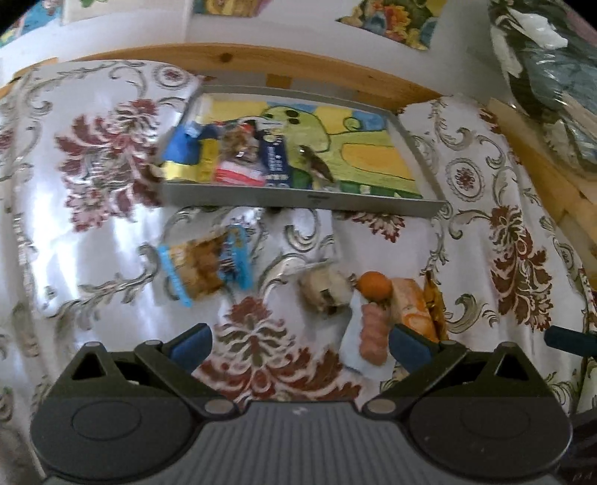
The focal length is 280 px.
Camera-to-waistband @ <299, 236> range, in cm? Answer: not in this picture
Looking at this photo, what's the depth of the shiny white cloth @ <93, 238>, in cm? Answer: 21.8 cm
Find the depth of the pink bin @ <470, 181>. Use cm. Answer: can't see any pink bin
